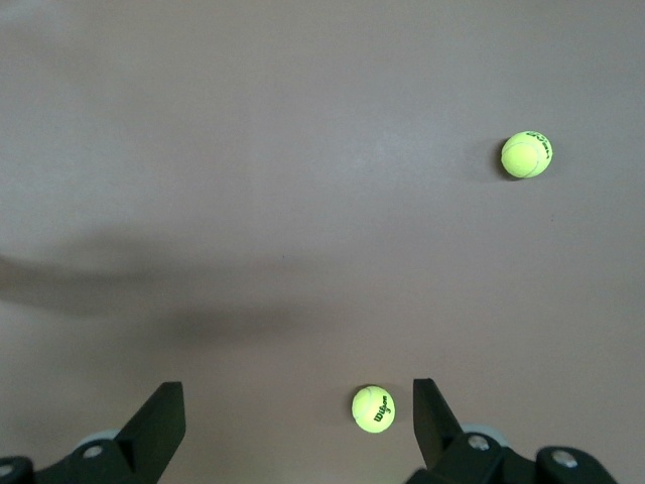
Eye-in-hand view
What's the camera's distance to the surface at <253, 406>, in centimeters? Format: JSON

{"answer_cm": 66.1}

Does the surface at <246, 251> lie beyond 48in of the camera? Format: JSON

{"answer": false}

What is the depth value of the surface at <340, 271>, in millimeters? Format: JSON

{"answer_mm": 630}

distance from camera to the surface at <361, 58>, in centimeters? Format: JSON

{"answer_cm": 59.1}

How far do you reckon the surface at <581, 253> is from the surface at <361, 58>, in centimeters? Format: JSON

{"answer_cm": 46.3}

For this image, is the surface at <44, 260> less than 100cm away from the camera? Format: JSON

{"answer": true}

